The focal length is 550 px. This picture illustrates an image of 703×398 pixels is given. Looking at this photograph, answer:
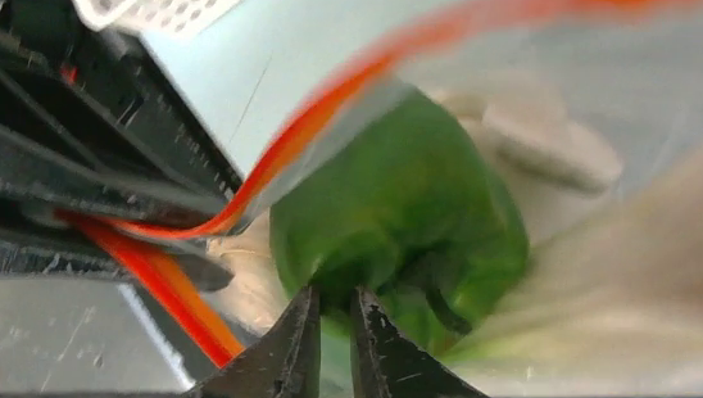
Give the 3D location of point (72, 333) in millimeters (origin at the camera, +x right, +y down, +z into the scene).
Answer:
(-239, 114, 457)

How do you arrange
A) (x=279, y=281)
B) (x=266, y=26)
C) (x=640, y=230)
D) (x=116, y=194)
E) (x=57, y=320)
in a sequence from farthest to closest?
(x=57, y=320)
(x=266, y=26)
(x=640, y=230)
(x=279, y=281)
(x=116, y=194)

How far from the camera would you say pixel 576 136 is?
322 millimetres

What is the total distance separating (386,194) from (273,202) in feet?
0.099

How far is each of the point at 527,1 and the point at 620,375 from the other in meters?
0.221

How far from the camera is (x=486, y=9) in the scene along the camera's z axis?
341mm

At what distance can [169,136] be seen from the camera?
1.383 ft

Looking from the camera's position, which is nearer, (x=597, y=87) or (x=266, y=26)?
(x=597, y=87)

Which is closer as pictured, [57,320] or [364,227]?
[364,227]

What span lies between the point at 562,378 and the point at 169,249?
25.9 centimetres

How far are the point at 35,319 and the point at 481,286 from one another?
1.455 ft

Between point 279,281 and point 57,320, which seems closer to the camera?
point 279,281

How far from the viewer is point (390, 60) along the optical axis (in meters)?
0.363

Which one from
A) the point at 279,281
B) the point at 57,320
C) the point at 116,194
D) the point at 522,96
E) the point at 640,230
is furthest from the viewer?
the point at 57,320

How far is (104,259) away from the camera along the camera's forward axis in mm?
130

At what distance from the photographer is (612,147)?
31.6 centimetres

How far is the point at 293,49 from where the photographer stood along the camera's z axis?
1.270 feet

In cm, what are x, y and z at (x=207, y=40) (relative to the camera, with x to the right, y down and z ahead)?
(-10.7, -11.7, 41.2)

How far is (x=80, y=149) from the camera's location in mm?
140

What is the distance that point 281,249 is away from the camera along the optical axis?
147 millimetres

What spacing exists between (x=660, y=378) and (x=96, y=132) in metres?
0.306

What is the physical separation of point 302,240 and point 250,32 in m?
0.293

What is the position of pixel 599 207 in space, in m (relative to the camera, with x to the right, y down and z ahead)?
(0.141, 0.005, 0.316)
